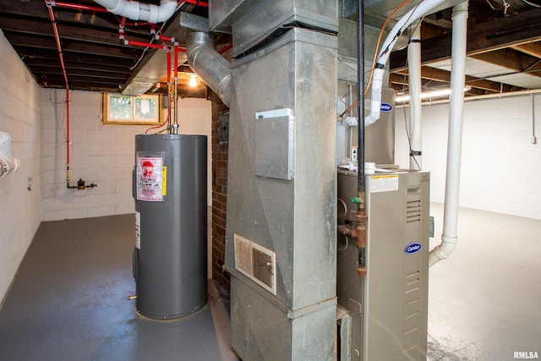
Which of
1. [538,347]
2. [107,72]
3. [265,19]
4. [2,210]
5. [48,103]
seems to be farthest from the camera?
[48,103]

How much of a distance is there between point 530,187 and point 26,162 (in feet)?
27.1

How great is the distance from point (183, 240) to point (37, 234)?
12.2ft

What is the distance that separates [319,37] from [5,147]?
2234 millimetres

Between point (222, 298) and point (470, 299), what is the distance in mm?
2210

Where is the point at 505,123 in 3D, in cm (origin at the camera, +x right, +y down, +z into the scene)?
(464, -113, 638)

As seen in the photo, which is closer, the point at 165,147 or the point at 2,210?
the point at 165,147

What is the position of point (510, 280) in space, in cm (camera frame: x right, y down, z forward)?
(248, 103, 333)

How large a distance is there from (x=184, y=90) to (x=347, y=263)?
5586 mm

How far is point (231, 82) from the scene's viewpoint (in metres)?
1.93

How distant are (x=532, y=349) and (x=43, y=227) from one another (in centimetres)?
631

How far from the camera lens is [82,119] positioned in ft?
19.8

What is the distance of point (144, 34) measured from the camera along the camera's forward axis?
119 inches

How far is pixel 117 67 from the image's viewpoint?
14.4 feet

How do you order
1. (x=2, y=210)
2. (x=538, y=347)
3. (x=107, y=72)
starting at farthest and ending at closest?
1. (x=107, y=72)
2. (x=2, y=210)
3. (x=538, y=347)

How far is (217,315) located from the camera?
8.43 feet

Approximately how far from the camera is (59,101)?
5883mm

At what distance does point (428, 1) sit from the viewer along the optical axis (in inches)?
57.8

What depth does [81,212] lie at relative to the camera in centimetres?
613

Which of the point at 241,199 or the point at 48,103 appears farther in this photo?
the point at 48,103

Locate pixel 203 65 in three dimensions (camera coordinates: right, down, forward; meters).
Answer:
(-0.46, -0.79, 2.22)

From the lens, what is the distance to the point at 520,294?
3.00 meters
